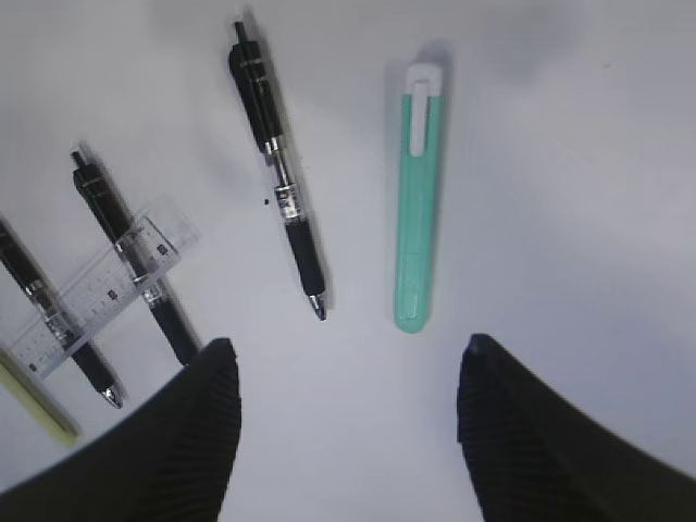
Input: how far is the hand from the black pen at column 25, row 272 at the finger tips
Output: Approximately 28.4 cm
